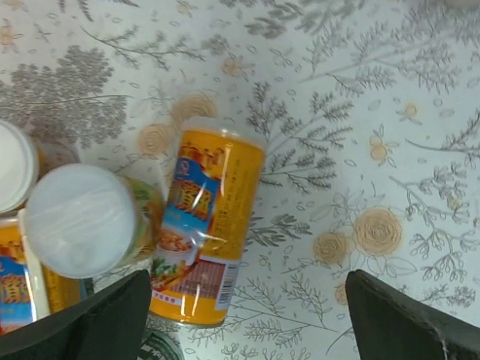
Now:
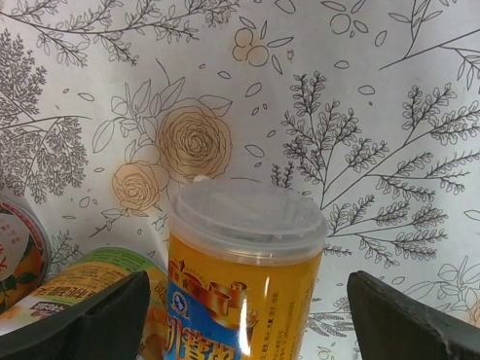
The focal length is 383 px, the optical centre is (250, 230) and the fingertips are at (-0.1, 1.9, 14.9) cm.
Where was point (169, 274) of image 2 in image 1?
[178, 157]
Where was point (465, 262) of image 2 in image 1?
[348, 192]
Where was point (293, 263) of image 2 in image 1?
[250, 144]
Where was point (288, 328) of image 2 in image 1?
[243, 188]
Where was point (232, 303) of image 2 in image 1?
[214, 161]
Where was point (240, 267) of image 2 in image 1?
[222, 139]
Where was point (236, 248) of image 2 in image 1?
[220, 129]
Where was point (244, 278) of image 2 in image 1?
[223, 146]
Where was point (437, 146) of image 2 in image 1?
[328, 123]
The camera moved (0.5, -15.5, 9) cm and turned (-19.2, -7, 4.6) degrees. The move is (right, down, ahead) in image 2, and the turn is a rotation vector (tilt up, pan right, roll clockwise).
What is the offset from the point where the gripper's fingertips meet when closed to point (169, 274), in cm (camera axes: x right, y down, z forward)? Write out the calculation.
Same point in image 1: (178, 157)
Lens distortion: small
Without the rotation = (178, 157) rotated by (19.2, 7, -4.6) degrees = (208, 17)
Parallax in y = 17 - 274 = -257 px
Pixels from centre = 17 - 230 = -213 px
Depth = (focal length × move down - pixels from centre × move ahead) / parallax = (383 × (-15.5) - (-213) × 9) / (-257) = (-5936.5 - (-1917)) / (-257) = -4019.5 / (-257) = 15.6 cm
Right of the camera = (x - centre x) × depth / focal length = (169 - 250) × 15.6 / 383 = -3.3 cm
Down from the camera = (y - centre y) × depth / focal length = (274 - 230) × 15.6 / 383 = 1.8 cm
From the fingertips = (right, down, depth) - fingertips = (-3.3, 1.8, 15.6) - (-0.1, 1.9, 14.9) = (-3.2, -0.1, 0.7) cm
Is that point where the fingertips would close? maybe
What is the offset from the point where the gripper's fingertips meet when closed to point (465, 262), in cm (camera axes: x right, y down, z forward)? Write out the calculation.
Same point in image 1: (348, 192)
Lens distortion: small
Without the rotation = (348, 192) rotated by (19.2, 7, -4.6) degrees = (404, 36)
Parallax in y = 36 - 262 = -226 px
Pixels from centre = 36 - 230 = -194 px
Depth = (focal length × move down - pixels from centre × move ahead) / parallax = (383 × (-15.5) - (-194) × 9) / (-226) = (-5936.5 - (-1746)) / (-226) = -4190.5 / (-226) = 18.5 cm
Right of the camera = (x - centre x) × depth / focal length = (465 - 250) × 18.5 / 383 = 10.4 cm
Down from the camera = (y - centre y) × depth / focal length = (262 - 230) × 18.5 / 383 = 1.5 cm
From the fingertips = (right, down, depth) - fingertips = (10.4, 1.5, 18.5) - (-0.1, 1.9, 14.9) = (10.5, -0.4, 3.6) cm
Is that point where the fingertips would close? no
